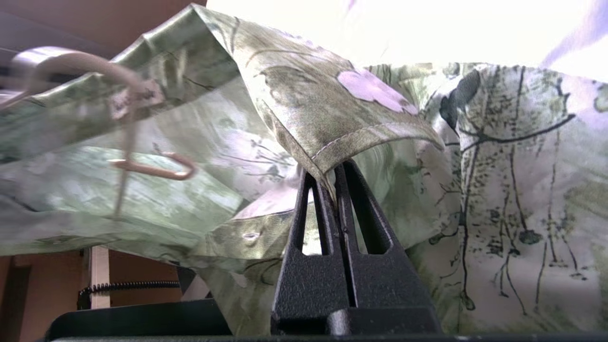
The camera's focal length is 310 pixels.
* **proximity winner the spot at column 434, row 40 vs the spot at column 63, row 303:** the spot at column 434, row 40
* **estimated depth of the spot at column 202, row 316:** 15.9 inches
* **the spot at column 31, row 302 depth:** 46.1 inches
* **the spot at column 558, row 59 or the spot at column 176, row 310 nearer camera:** the spot at column 558, row 59
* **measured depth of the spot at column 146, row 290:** 44.9 inches
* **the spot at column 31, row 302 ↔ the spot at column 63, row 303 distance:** 4.0 inches
